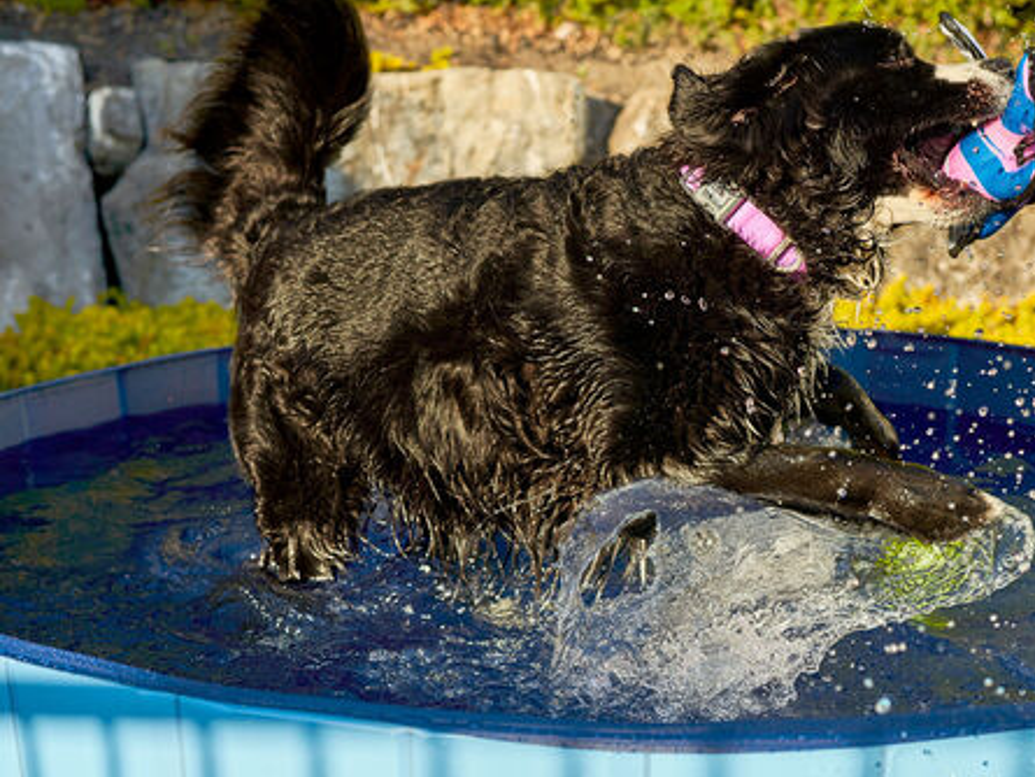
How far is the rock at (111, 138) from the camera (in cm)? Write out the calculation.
Edge pixels: (113, 86), (112, 180)
True size ≈ 36.5 cm
Apparent size = √((113 - 112)² + (180 - 86)²) = 94 px
Focal length ≈ 1630 px
Depth = focal length · true size / apparent size = 1630 · 36.5 / 94 = 632.9 cm
